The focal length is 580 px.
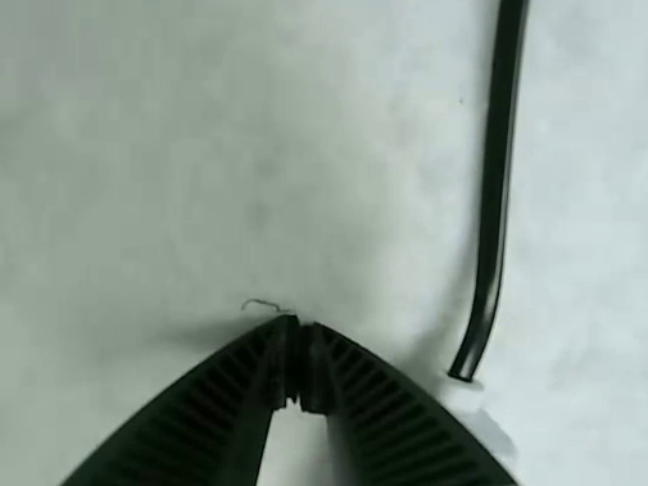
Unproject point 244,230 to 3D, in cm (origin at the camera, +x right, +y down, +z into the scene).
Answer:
(-1.9, -0.3, 13.7)

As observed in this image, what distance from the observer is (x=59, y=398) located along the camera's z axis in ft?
0.461

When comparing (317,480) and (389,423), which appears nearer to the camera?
(389,423)

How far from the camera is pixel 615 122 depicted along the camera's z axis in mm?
140

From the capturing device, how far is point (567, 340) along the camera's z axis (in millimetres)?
151

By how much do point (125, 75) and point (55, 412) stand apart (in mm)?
82

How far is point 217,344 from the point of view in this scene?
0.142 metres

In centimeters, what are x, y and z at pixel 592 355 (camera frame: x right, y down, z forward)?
(7.0, 2.9, 15.3)

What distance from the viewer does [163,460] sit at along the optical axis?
0.089 metres

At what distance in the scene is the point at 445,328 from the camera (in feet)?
0.482

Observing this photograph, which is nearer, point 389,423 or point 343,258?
point 389,423

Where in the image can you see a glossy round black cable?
(498, 173)

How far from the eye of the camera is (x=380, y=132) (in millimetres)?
136

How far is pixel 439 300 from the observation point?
14.6 cm

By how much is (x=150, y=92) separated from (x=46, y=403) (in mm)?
78

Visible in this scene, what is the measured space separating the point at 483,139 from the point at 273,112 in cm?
4.9
